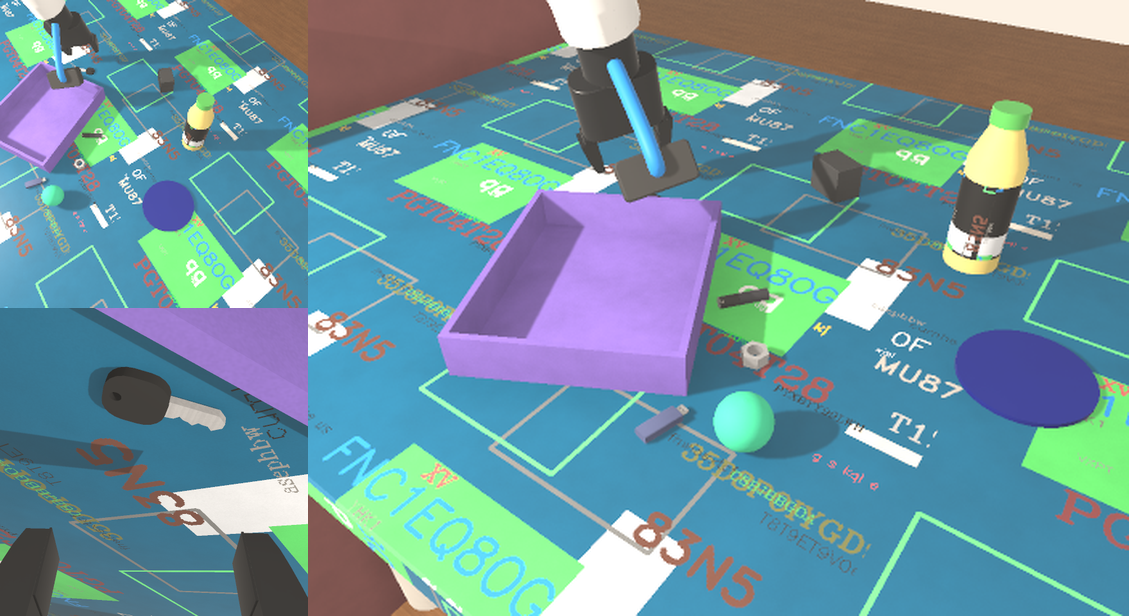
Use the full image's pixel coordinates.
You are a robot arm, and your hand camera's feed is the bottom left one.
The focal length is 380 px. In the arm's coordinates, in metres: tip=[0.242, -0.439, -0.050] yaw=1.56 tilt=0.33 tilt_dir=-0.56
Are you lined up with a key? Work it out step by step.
Key: pixel (152, 400)
Where the gripper would land: (165, 449)
Offset right in the image ≈ -0.005 m
Offset up in the image ≈ 0.031 m
Image right, in the arm's axes = (cos(yaw), sin(yaw)) = (cos(1.56), sin(1.56)) = (0.011, 1.000)
Image up, in the arm's axes = (-sin(yaw), cos(yaw)) = (-1.000, 0.011)
Move = offset right · image right + offset up · image up = -0.005 · (0.011, 1.000) + 0.031 · (-1.000, 0.011) = (-0.031, -0.005) m
New position = tip + move = (0.242, -0.439) + (-0.031, -0.005) = (0.211, -0.444) m
Distance to move = √((-0.031)² + (-0.005)²) = 0.031 m
Lined up (within 0.02 m)? 0.031 ≥ 0.02, so no
